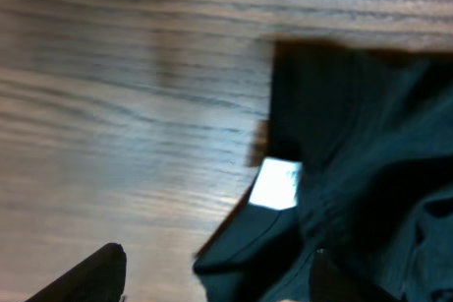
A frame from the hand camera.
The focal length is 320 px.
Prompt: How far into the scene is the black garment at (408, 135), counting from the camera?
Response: 12.5 centimetres

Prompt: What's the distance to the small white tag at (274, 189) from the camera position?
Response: 14.0 centimetres

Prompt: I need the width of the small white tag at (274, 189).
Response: 1.8 centimetres

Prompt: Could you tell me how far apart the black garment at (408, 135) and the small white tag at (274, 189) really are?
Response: 5.8 centimetres

